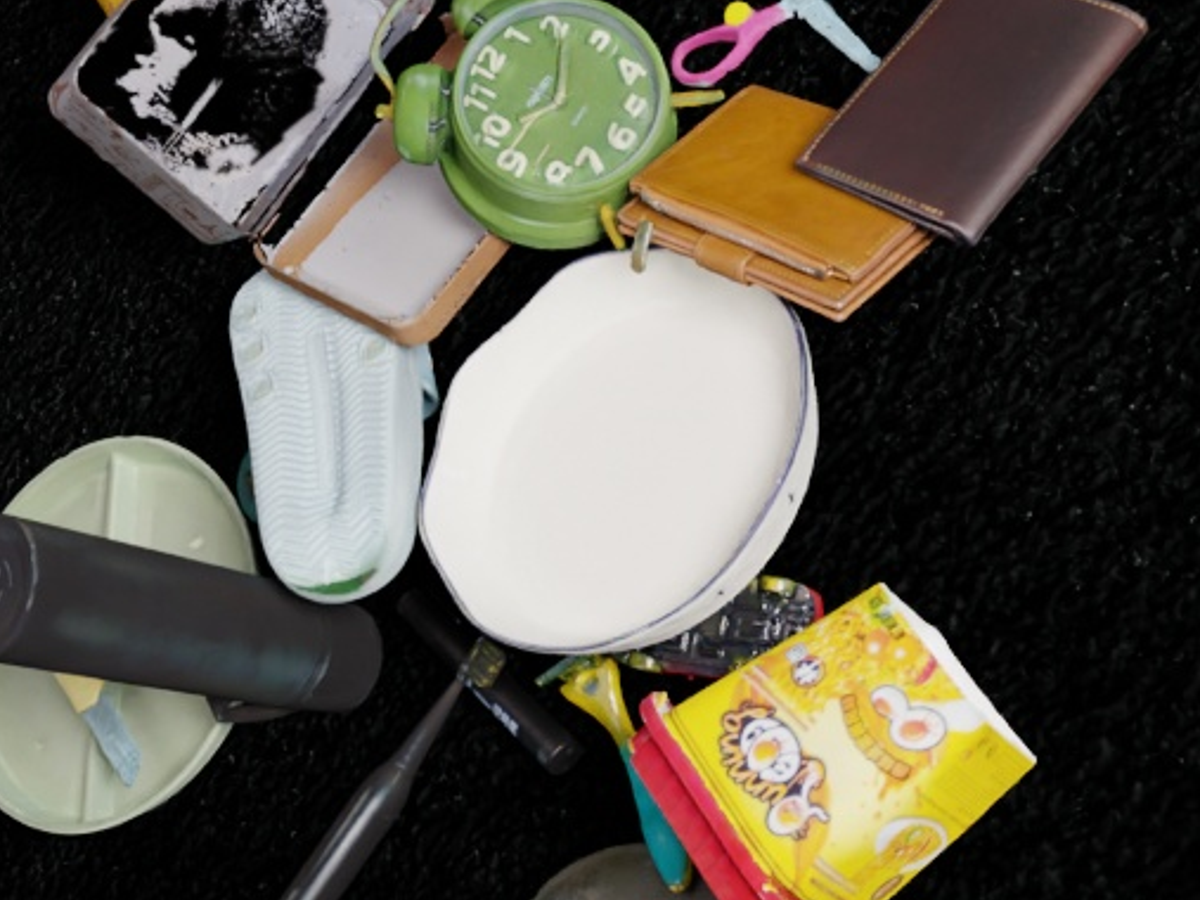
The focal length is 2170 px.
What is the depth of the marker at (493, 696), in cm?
106.5
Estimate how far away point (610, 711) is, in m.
0.98
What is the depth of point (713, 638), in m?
0.96
